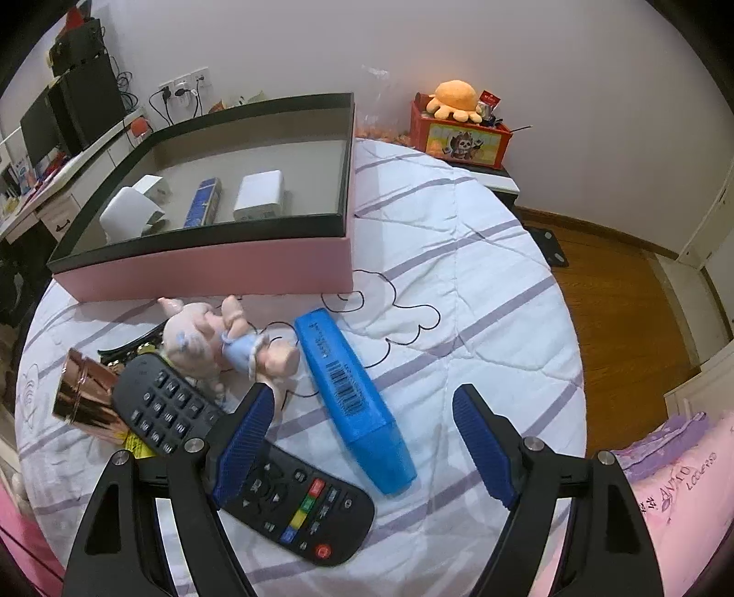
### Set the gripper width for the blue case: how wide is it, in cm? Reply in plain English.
Maybe 2.5 cm.

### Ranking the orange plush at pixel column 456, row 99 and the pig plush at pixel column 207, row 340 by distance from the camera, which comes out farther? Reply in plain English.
That would be the orange plush.

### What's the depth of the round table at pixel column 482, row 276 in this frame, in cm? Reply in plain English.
The round table sits about 17.8 cm away.

